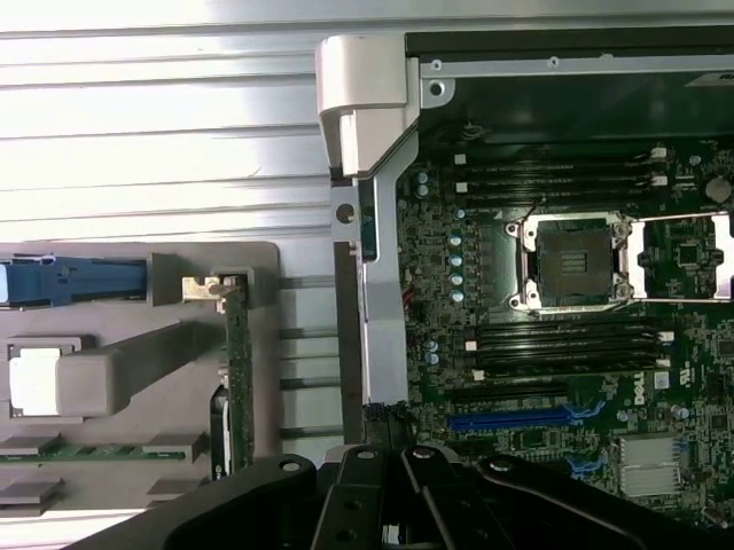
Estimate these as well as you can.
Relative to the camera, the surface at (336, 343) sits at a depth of 35.8 centimeters.
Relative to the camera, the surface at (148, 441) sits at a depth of 34.9 centimeters.
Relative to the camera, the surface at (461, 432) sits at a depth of 34.3 centimeters.
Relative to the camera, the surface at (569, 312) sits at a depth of 34.2 centimeters.
